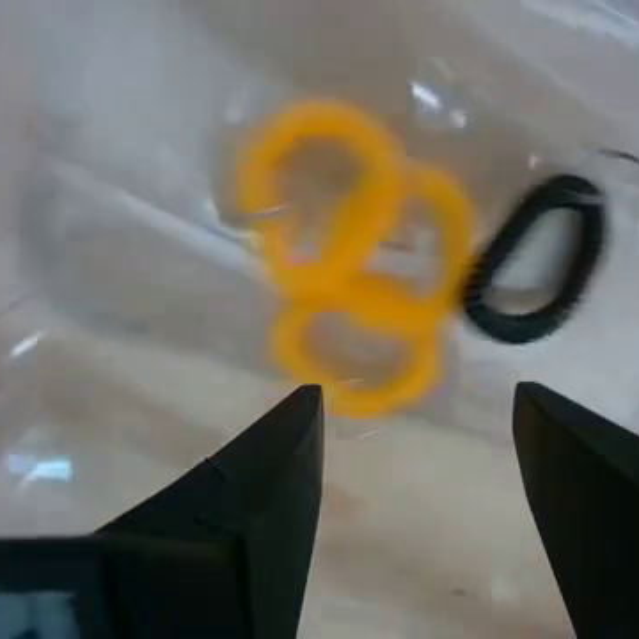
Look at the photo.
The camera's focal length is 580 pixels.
**Question:** Would the orange keychain at (329, 284) be too far away for the gripper fingertips to reach if they can move at most 70 mm in a straight line? Yes or no?
**Answer:** yes

**Question:** Measured directly from the gripper's fingertips, is the black spring keychain at (565, 194) at most 70 mm away? Yes or no?
**Answer:** no

